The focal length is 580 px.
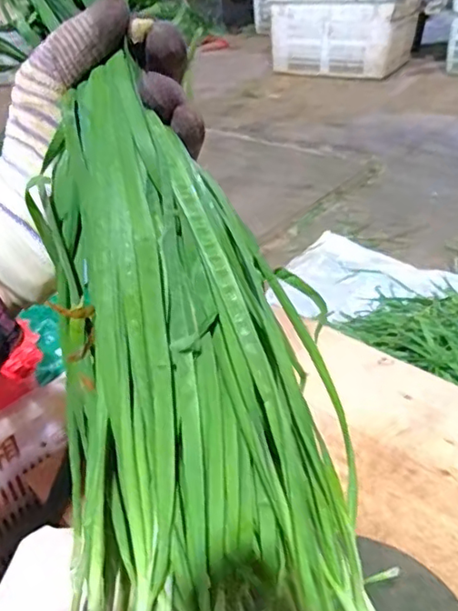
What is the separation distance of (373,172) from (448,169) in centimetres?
20.3

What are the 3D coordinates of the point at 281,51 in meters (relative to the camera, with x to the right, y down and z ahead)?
(0.205, -1.054, 2.536)

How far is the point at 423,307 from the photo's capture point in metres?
1.083

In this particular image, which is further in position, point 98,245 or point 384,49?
point 384,49

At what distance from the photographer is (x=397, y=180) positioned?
69.33 inches

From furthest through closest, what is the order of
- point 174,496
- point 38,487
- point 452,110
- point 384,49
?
point 384,49 > point 452,110 > point 38,487 > point 174,496

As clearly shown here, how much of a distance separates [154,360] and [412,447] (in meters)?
0.482

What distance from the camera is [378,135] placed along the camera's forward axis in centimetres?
201.7

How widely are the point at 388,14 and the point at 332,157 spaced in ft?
2.626

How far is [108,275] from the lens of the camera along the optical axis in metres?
0.273

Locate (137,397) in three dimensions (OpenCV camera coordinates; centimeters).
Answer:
(-4.3, 4.3, 26.3)

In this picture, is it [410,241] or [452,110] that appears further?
[452,110]

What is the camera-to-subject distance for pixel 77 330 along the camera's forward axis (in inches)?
10.73

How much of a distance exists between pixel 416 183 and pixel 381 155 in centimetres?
21.8

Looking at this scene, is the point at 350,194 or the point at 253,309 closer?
the point at 253,309

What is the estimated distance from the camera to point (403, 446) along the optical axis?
0.660 m

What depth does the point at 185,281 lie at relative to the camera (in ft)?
0.884

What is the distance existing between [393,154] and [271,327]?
5.703ft

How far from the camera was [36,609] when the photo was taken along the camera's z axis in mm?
383

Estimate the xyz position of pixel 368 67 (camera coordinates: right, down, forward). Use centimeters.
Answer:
(54.9, -95.0, 248.1)

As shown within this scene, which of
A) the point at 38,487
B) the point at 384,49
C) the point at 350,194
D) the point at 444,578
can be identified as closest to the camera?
the point at 444,578

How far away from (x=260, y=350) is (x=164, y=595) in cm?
12.6

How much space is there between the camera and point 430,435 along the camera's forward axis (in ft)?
2.198
